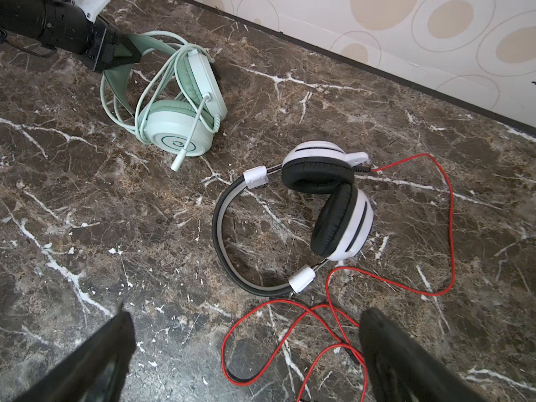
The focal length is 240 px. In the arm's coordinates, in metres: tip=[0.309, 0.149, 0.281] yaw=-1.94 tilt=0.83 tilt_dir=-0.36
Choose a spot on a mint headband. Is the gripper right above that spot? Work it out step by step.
Mint headband: at (116, 85)
Where the gripper would land: (248, 293)
Offset right in the picture ≈ -0.215 m
Offset up in the picture ≈ 0.302 m
Picture right, in the arm's axes = (cos(yaw), sin(yaw)) = (cos(-1.94), sin(-1.94)) = (-0.361, -0.933)
Picture up, in the arm's axes = (-sin(yaw), cos(yaw)) = (0.933, -0.361)
Move = offset right × picture right + offset up × picture up = -0.215 × (-0.361, -0.933) + 0.302 × (0.933, -0.361) = (0.359, 0.092) m
Goal = tip + move = (0.309, 0.149) + (0.359, 0.092) = (0.668, 0.241) m
Length of the move = √(0.359² + 0.092²) = 0.371 m
Lined up (within 0.02 m)? 0.371 ≥ 0.02, so no
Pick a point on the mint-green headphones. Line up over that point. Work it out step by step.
Mint-green headphones: at (180, 122)
Where the gripper would land: (248, 293)
Offset right in the picture ≈ -0.093 m
Offset up in the picture ≈ 0.214 m
Picture right, in the arm's axes = (cos(yaw), sin(yaw)) = (cos(-1.94), sin(-1.94)) = (-0.361, -0.933)
Picture up, in the arm's axes = (-sin(yaw), cos(yaw)) = (0.933, -0.361)
Move = offset right × picture right + offset up × picture up = -0.093 × (-0.361, -0.933) + 0.214 × (0.933, -0.361) = (0.233, 0.010) m
Goal = tip + move = (0.309, 0.149) + (0.233, 0.010) = (0.542, 0.159) m
Length of the move = √(0.233² + 0.010²) = 0.233 m
Lined up before moving (within 0.02 m)? 0.233 ≥ 0.02, so no
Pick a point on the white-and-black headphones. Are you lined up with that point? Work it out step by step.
White-and-black headphones: at (343, 225)
Where the gripper would land: (248, 293)
Offset right in the picture ≈ 0.112 m
Offset up in the picture ≈ 0.070 m
Picture right, in the arm's axes = (cos(yaw), sin(yaw)) = (cos(-1.94), sin(-1.94)) = (-0.361, -0.933)
Picture up, in the arm's axes = (-sin(yaw), cos(yaw)) = (0.933, -0.361)
Move = offset right × picture right + offset up × picture up = 0.112 × (-0.361, -0.933) + 0.070 × (0.933, -0.361) = (0.025, -0.130) m
Goal = tip + move = (0.309, 0.149) + (0.025, -0.130) = (0.334, 0.019) m
Length of the move = √(0.025² + (-0.130)²) = 0.132 m
Lined up (within 0.02 m)? 0.132 ≥ 0.02, so no
